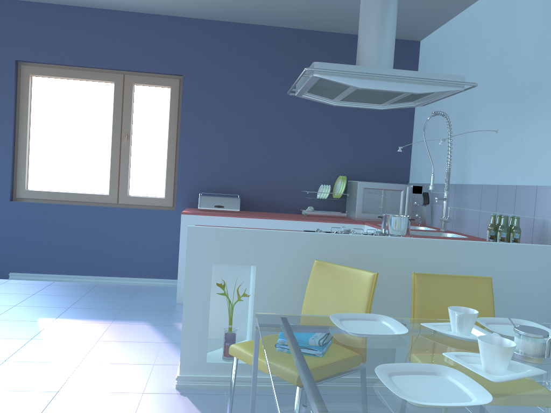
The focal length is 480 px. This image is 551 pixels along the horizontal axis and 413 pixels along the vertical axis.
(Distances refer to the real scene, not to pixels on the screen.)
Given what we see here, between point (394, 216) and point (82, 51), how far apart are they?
328cm

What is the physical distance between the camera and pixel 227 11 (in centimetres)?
416

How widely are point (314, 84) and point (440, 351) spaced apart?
68.1 inches

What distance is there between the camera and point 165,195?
4.49m

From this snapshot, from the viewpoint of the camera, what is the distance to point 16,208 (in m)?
4.32

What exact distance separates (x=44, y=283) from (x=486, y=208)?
3.74 meters

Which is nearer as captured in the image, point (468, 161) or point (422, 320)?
point (422, 320)

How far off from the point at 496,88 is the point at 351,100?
1.13 meters

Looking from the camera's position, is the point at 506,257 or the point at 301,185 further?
the point at 301,185

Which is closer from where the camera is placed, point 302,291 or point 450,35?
point 302,291

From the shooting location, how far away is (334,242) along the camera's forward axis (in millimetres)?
2395

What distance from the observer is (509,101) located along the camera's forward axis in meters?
3.10

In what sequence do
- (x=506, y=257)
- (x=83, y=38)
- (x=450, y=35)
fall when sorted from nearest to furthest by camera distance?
(x=506, y=257) < (x=450, y=35) < (x=83, y=38)

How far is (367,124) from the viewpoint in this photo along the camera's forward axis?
462 cm

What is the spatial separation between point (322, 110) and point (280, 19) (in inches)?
35.6

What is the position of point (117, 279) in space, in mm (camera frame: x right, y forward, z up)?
(-1469, 4437, -678)

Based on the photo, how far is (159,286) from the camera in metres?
4.47

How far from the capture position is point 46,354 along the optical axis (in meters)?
2.67

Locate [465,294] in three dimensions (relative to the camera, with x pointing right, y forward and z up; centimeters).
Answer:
(80, 200, -37)

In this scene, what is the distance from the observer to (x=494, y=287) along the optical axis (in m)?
2.50

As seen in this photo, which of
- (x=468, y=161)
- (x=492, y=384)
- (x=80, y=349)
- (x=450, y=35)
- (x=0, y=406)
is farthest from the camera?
(x=450, y=35)

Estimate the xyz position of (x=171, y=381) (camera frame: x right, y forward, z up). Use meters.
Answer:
(-0.53, 2.42, -0.89)

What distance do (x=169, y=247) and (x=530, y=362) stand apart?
11.8 feet
